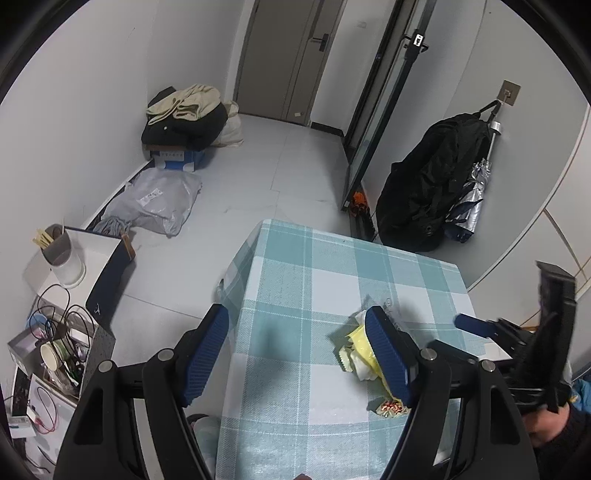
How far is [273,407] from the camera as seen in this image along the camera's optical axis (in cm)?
18.8

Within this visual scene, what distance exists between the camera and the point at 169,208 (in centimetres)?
73.4

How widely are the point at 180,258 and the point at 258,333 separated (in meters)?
0.625

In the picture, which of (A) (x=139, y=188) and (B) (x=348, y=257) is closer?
(B) (x=348, y=257)

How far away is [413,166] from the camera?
1.784ft

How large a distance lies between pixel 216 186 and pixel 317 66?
164.9 cm

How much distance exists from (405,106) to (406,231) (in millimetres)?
732

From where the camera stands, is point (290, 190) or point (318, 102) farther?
point (318, 102)

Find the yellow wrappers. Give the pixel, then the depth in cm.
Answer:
(358, 347), 21.6 cm

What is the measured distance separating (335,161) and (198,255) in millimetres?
1263

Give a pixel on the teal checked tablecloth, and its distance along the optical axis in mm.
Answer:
[296,288], 291 mm

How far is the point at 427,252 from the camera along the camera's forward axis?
23.49 inches

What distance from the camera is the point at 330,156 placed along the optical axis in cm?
164.9

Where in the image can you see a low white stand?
(92, 254)

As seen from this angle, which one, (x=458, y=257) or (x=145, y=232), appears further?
(x=145, y=232)

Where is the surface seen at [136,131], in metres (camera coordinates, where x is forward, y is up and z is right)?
(0.754, 0.560, -0.737)

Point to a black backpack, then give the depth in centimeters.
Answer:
(431, 185), 44.5 centimeters

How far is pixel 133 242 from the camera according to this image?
0.718 metres

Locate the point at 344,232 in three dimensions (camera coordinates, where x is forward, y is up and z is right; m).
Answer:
(1.053, 0.093, 0.231)

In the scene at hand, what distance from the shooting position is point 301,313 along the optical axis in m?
0.269

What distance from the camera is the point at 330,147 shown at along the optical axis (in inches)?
70.52

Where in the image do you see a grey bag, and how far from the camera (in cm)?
(159, 199), 72.2 cm

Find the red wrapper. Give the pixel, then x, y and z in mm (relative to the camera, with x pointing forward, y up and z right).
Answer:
(392,406), at (197, -175, 110)
